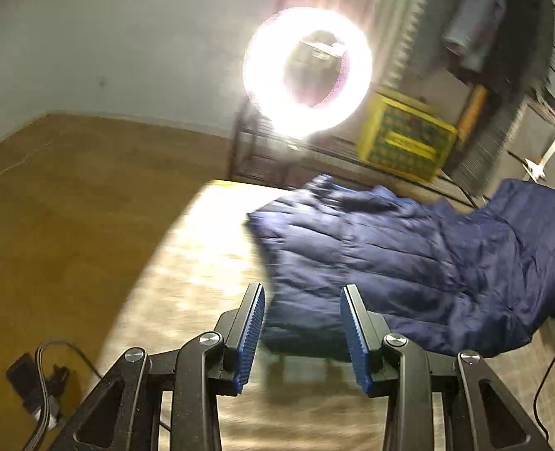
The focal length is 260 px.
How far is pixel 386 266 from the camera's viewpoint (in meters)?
0.323

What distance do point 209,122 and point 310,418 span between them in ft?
4.681

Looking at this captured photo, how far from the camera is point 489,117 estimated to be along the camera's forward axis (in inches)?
25.28

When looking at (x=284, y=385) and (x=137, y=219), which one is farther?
(x=137, y=219)

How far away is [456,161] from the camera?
82.6cm

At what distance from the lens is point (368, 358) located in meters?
0.069

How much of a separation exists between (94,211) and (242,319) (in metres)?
0.968

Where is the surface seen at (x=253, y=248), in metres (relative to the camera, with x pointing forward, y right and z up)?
(0.371, -0.035, -0.033)

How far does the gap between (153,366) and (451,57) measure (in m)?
0.908

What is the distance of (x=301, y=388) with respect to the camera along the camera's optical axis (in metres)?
0.225

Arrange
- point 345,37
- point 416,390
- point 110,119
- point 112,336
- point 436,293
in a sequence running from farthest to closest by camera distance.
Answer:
point 110,119
point 345,37
point 436,293
point 112,336
point 416,390

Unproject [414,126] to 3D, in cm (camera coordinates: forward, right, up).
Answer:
(78.8, 49.0, 36.4)

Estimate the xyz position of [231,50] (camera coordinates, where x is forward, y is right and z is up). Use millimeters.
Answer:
(1051, -249, 872)

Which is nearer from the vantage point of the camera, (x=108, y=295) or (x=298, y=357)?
(x=298, y=357)

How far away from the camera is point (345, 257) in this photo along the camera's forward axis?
33.5cm

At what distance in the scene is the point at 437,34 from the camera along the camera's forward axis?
44.5 cm

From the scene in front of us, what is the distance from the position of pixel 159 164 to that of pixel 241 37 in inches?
28.96

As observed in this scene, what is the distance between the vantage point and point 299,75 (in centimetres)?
47.7

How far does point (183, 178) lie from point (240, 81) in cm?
58.5

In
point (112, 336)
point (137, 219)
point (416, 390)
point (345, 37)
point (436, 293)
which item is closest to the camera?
point (416, 390)

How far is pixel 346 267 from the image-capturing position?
321 mm

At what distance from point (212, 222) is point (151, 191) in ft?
2.248

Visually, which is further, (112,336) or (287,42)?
(287,42)
